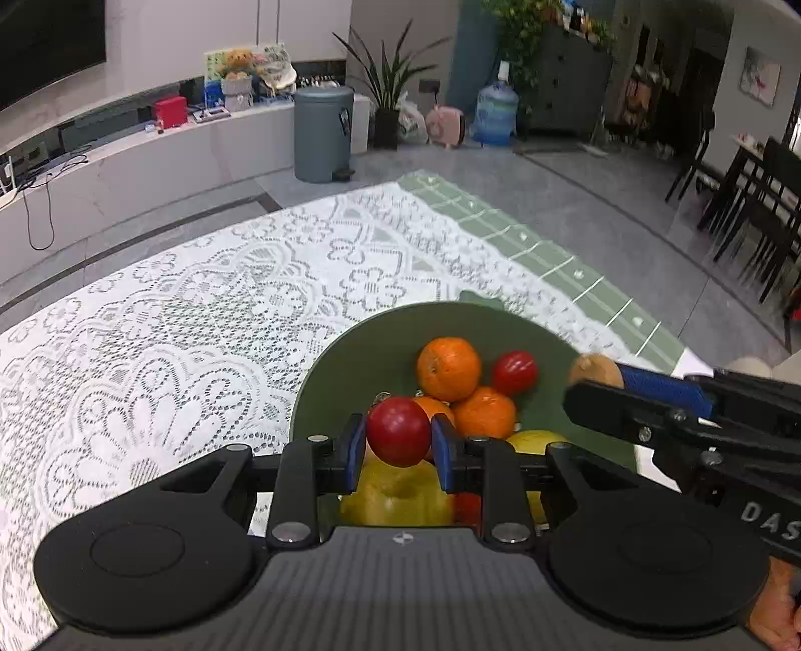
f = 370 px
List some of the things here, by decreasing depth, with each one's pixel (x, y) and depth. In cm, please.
dark gray cabinet: [573, 74], 216.6 cm
blue water jug: [494, 123], 204.0 cm
green potted plant: [386, 85], 162.7 cm
gray trash can: [323, 116], 127.7 cm
red box: [169, 112], 112.5 cm
green bowl: [379, 353], 24.4 cm
orange fruit: [488, 412], 24.0 cm
orange fruit: [432, 406], 23.7 cm
orange fruit: [448, 369], 23.5 cm
yellow fruit: [530, 441], 21.0 cm
yellow fruit: [386, 495], 17.5 cm

